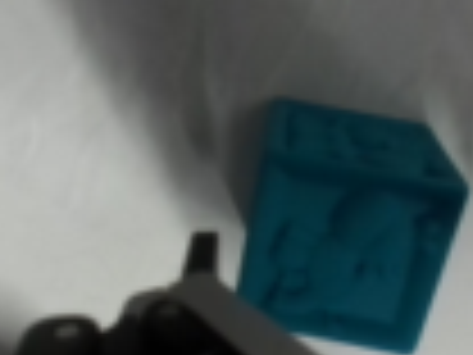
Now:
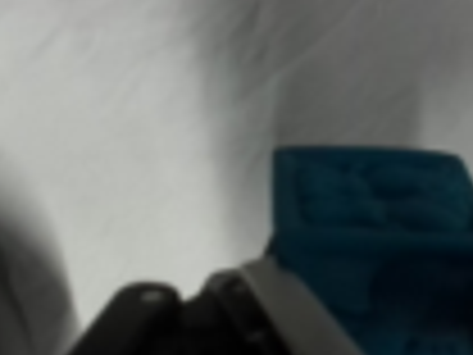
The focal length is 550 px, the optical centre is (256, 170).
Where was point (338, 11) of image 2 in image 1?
[301, 7]
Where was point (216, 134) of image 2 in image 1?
[203, 190]
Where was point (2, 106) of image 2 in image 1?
out of view
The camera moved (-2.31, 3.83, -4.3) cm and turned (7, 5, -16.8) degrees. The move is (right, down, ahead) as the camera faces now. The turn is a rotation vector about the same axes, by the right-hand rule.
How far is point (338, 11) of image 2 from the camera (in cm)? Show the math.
Same point in image 1: (301, 7)
Lens distortion: small
With the camera's turn undone = (301, 7) rotated by (-7, -5, 16.8) degrees = (287, 90)
Shift in y = 90 - 11 = 79 px
Pixels from centre = 90 - 170 = -80 px
Depth = (focal length * move down - pixels from centre * move ahead) / shift = (550 * 3.83 - (-80) * (-4.3)) / 79 = (2106.5 - 344) / 79 = 1762.5 / 79 = 22.3 cm
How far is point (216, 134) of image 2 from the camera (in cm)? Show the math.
Same point in image 1: (203, 190)
Lens distortion: small
With the camera's turn undone = (203, 190) rotated by (-7, -5, 16.8) degrees = (140, 234)
Shift in y = 234 - 134 = 100 px
Pixels from centre = 234 - 170 = 64 px
Depth = (focal length * move down - pixels from centre * move ahead) / shift = (550 * 3.83 - 64 * (-4.3)) / 100 = (2106.5 - (-275.2)) / 100 = 2381.7 / 100 = 23.8 cm
